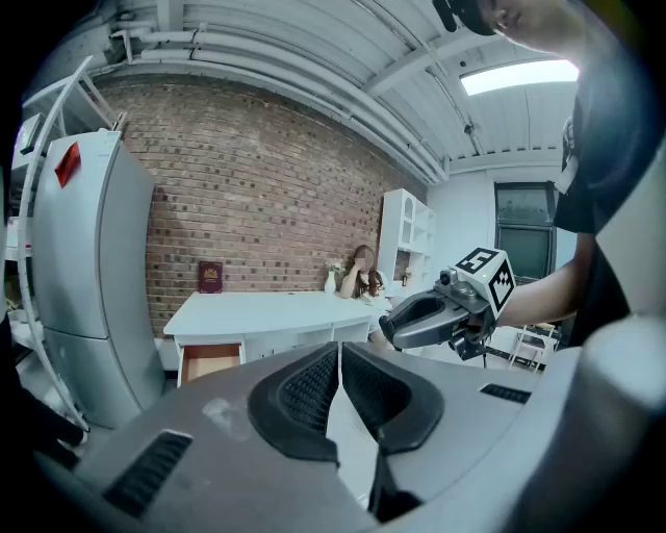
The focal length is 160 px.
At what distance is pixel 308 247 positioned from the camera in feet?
4.467

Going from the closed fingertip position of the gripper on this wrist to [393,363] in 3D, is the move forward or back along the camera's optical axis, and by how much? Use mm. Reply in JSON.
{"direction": "back", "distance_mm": 42}

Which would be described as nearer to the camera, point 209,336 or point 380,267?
point 209,336

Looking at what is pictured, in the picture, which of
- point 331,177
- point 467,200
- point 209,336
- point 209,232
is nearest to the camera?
point 209,336

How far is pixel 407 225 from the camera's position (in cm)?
168.1

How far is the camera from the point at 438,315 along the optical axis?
18.0 centimetres

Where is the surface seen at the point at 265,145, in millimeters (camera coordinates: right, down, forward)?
(-558, -970, 1002)

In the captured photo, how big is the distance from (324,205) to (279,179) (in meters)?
0.451

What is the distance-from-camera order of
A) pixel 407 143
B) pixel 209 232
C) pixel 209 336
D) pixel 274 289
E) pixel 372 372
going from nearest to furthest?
1. pixel 372 372
2. pixel 209 336
3. pixel 209 232
4. pixel 274 289
5. pixel 407 143

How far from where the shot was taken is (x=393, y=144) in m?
1.577

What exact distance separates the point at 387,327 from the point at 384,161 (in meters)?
2.195

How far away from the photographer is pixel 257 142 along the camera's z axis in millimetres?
959

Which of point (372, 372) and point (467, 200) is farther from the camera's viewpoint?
point (467, 200)

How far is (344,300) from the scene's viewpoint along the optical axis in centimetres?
129.1

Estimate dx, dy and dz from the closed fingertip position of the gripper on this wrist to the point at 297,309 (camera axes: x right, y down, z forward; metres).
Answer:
(-0.256, 0.213, 0.852)

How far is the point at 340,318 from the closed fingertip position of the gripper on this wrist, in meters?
0.856

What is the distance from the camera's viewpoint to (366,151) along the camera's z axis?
62.06 inches

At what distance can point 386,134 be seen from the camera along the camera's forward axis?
137.9 centimetres

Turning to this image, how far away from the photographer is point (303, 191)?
1253 mm

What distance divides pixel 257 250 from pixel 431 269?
243.5 cm

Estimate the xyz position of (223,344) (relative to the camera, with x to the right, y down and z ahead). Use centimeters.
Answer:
(-52.9, 35.8, 60.2)

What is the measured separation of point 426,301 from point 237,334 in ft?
2.393

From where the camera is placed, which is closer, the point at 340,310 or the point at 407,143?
the point at 340,310

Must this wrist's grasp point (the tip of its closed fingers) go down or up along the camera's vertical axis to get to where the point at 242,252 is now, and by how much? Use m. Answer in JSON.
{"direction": "up", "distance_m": 0.166}

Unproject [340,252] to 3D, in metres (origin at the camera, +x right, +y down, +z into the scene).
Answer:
(0.044, -0.152, 1.567)

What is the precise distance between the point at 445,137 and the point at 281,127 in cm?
211.5

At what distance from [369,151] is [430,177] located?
1202 millimetres
